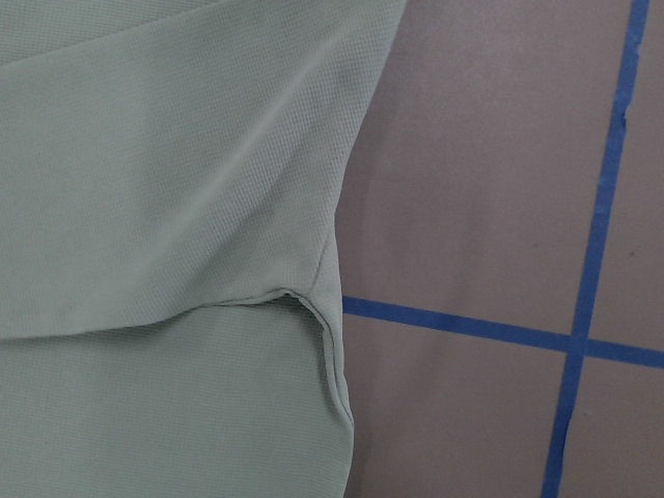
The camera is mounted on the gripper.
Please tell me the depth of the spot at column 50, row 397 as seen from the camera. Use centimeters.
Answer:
27.2 cm
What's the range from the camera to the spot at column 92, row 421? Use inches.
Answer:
10.7 in
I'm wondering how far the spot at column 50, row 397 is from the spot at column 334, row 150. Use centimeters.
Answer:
21.3 cm
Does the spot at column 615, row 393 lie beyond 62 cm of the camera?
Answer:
no
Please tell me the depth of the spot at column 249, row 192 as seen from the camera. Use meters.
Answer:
0.264 m
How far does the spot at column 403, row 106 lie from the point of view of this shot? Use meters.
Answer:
0.276 m
